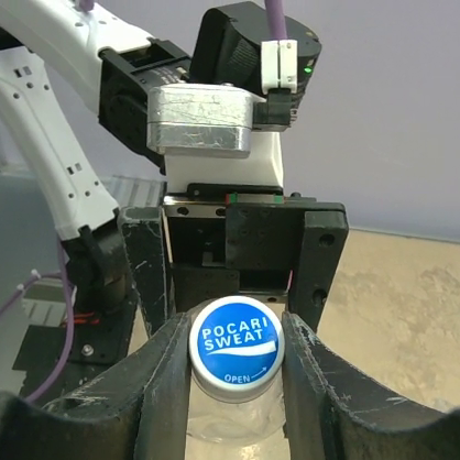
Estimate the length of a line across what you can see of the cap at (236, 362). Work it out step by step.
True size ≈ 3.1 cm
Opposite edges: (236, 296), (236, 402)
Apparent size = 402 − 296 = 106 px
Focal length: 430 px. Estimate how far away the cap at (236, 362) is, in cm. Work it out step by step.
Distance = focal length × true size / apparent size = 430 × 3.1 / 106 = 12.6 cm
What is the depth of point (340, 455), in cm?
6.1
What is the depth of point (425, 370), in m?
0.612
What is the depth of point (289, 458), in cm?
49.5
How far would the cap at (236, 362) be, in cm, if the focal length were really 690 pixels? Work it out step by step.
Distance = focal length × true size / apparent size = 690 × 3.1 / 106 = 20.2 cm
